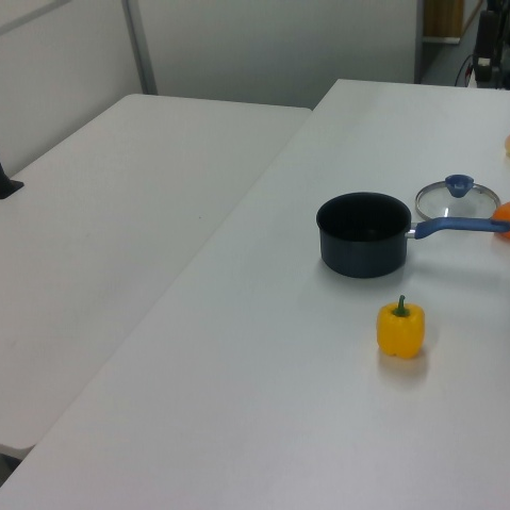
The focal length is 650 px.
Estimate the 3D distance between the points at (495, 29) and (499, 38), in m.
0.035
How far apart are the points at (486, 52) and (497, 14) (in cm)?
5.3
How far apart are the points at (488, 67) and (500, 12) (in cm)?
7.8
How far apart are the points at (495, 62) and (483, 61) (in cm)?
10.4
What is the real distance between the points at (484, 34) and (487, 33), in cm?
0.3
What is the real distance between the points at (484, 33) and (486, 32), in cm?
0.2
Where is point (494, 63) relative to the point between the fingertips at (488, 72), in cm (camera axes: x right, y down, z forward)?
1.9, -2.4, 3.1
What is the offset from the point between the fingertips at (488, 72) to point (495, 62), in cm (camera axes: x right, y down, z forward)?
2.0, -2.5, 2.9
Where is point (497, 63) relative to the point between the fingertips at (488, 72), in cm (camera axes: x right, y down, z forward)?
2.4, -2.4, 2.9
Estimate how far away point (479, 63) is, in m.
0.963
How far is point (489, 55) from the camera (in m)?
0.936
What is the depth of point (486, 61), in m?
0.958
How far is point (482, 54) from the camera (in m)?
0.941
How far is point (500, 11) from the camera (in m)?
0.935
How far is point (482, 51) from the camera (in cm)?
93.6
